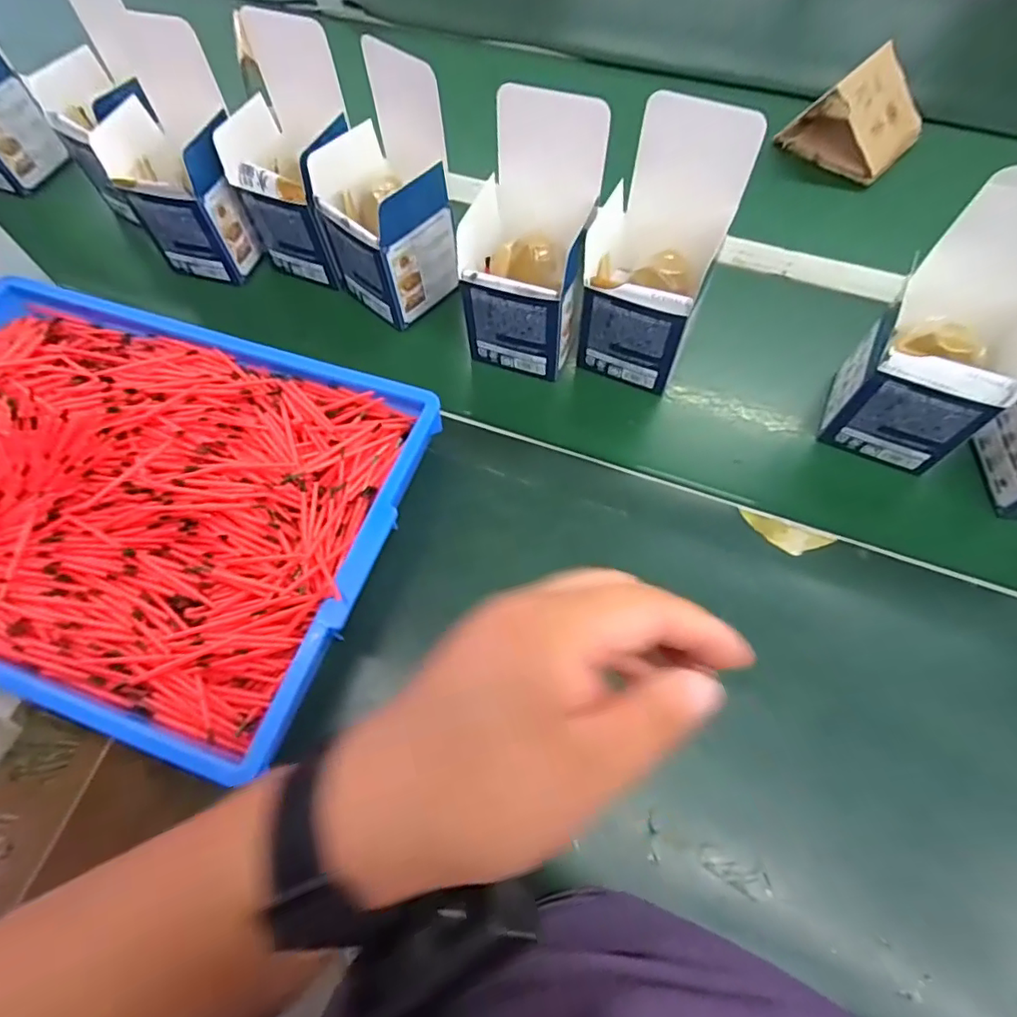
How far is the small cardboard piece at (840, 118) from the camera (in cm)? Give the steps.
Edges: (775, 144), (892, 42)
Actual size ≈ 15.6 cm
Size in pixels = √((892 − 775)² + (144 − 42)²) = 155 px
Focal length ≈ 560 px
Distance from the camera = focal length × actual size ÷ size in pixels = 560 × 15.6 ÷ 155 = 56.4 cm
